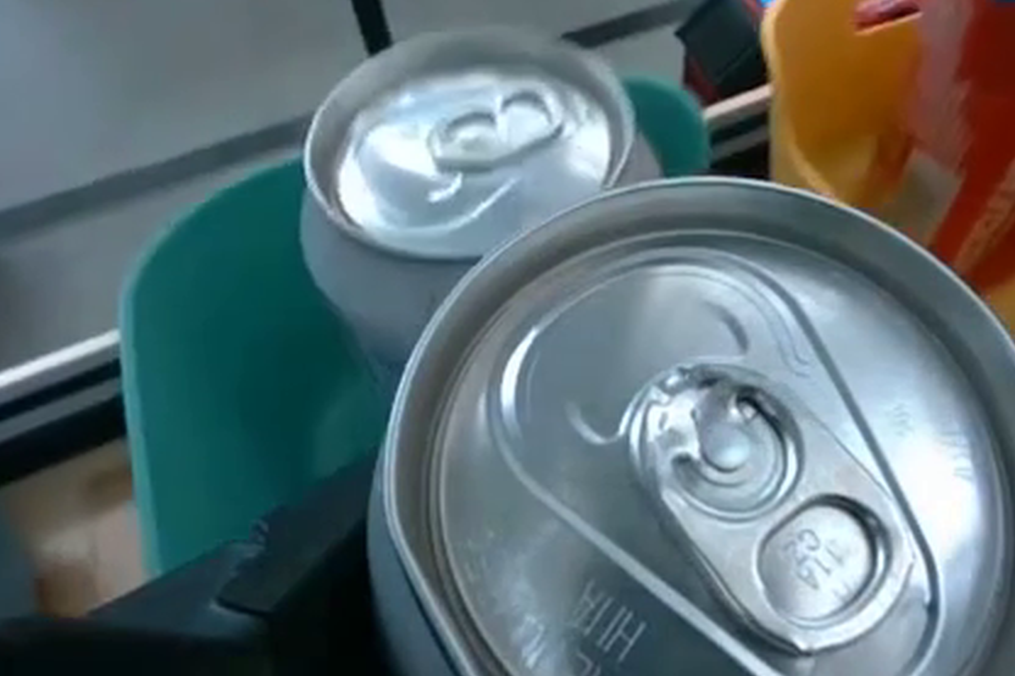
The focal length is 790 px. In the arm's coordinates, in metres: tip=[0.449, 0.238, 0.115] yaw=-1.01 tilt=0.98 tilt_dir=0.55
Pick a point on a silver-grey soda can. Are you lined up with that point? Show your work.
Silver-grey soda can: at (723, 462)
Going straight down, the gripper lands at: (680, 460)
Gap right in the image ≈ 0.000 m
Gap up in the image ≈ -0.017 m
Image right, in the arm's axes = (cos(yaw), sin(yaw)) = (cos(-1.01), sin(-1.01)) = (0.532, -0.847)
Image up, in the arm's axes = (-sin(yaw), cos(yaw)) = (0.847, 0.532)
Move = gap right · image right + gap up · image up = 0.000 · (0.532, -0.847) + (-0.017) · (0.847, 0.532) = (-0.014, -0.009) m
Goal = tip + move = (0.449, 0.238) + (-0.014, -0.009) = (0.435, 0.229) m
Length of the move = √((-0.014)² + (-0.009)²) = 0.017 m
Lined up (within 0.02 m)? 0.017 < 0.02, so yes
